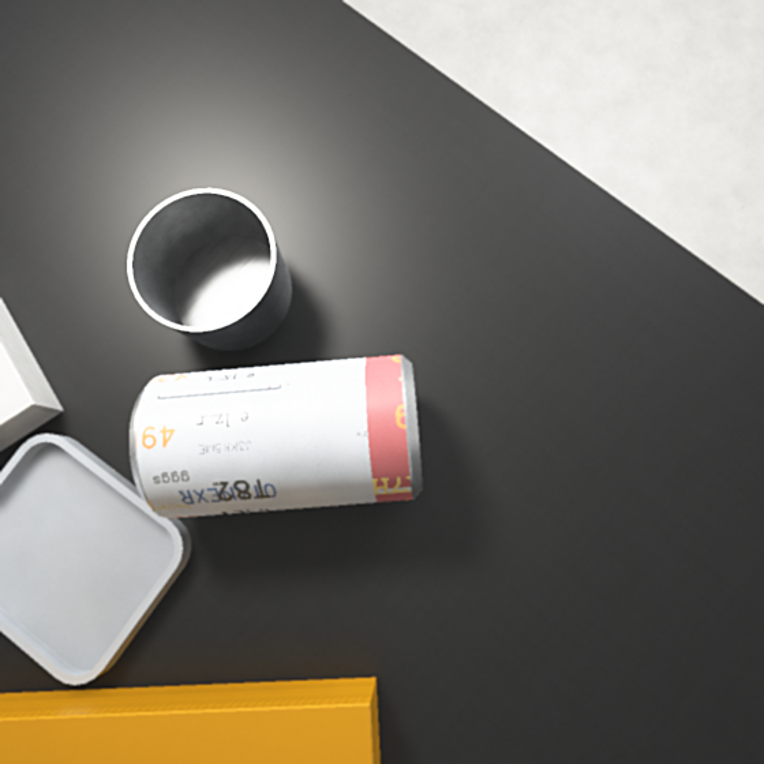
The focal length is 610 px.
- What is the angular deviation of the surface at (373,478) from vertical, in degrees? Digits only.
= 46
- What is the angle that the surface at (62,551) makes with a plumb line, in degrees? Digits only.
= 90
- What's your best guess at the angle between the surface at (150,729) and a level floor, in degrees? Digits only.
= 0
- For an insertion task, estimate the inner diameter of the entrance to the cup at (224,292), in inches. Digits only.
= 2.6
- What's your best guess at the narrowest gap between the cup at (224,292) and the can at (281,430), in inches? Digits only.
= 0.7
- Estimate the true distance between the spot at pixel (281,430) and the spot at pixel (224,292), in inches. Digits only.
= 4.5
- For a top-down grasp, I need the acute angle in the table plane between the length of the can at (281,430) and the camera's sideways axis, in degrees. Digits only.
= 4
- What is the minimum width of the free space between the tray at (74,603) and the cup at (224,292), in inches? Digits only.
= 3.1
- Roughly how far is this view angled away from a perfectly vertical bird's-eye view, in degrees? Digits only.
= 11
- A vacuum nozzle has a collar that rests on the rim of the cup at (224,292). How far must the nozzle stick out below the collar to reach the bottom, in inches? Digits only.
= 1.8
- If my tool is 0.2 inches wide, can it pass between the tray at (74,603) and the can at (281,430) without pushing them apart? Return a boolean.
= True
